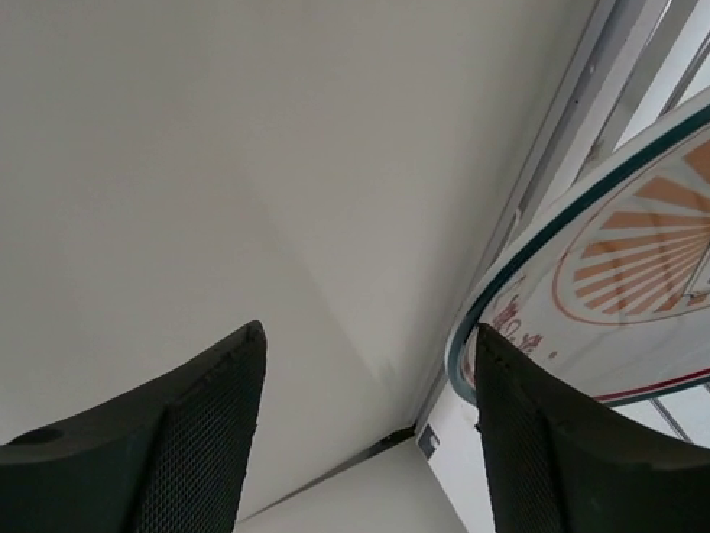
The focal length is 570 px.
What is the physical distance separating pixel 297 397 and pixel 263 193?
338 millimetres

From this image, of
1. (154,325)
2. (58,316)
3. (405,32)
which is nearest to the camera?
(405,32)

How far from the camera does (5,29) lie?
0.194m

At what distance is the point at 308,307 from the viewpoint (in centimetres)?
45.5

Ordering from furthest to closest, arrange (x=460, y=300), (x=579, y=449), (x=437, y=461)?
(x=437, y=461) → (x=460, y=300) → (x=579, y=449)

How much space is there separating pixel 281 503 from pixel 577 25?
855 millimetres

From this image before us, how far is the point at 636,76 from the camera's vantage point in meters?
0.305

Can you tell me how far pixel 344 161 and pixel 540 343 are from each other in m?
0.179

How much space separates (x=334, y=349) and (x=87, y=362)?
0.233 meters

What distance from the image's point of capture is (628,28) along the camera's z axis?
30.0 cm

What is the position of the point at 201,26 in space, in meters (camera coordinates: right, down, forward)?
(-0.059, -0.093, 0.225)

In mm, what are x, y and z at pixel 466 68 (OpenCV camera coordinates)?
(62, -110, 312)

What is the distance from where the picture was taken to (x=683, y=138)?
11.3 centimetres

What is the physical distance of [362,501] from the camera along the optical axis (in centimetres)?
95.5

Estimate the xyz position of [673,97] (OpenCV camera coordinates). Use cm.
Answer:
(16.9, -9.0, 28.9)

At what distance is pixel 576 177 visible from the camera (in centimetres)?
37.6

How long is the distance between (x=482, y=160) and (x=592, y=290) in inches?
9.41

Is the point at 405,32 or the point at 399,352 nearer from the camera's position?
the point at 405,32

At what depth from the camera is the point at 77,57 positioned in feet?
0.697

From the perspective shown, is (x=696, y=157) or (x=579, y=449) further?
(x=696, y=157)

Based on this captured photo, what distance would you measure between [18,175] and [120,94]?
5.5 centimetres

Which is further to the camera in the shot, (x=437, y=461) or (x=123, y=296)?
(x=437, y=461)

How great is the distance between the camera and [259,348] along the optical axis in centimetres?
14.1
